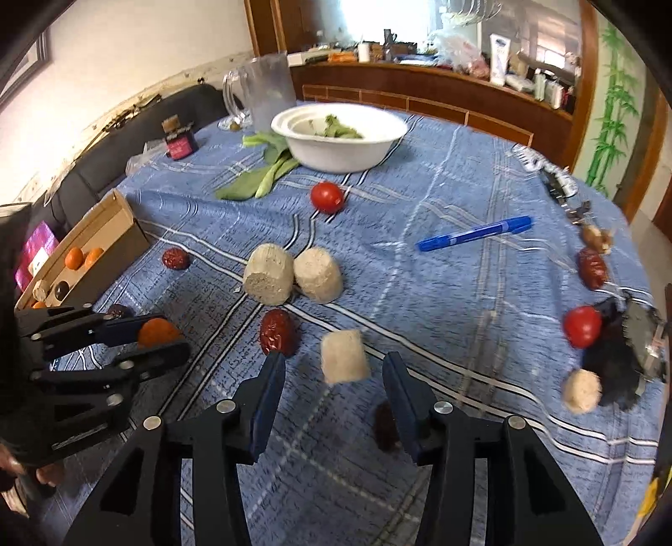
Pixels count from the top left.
[INFO] how much farther the small pale root chunk at (345,356) is than point (457,427) (meters): 0.057
[INFO] how much farther point (217,106) is than point (390,266) (meters): 0.816
[INFO] how much farther the blue marker at (474,233) is than point (124,320) (meters): 0.055
[INFO] estimated depth of point (306,429) (meters): 0.123
[INFO] depth of point (534,368) (meters): 0.119
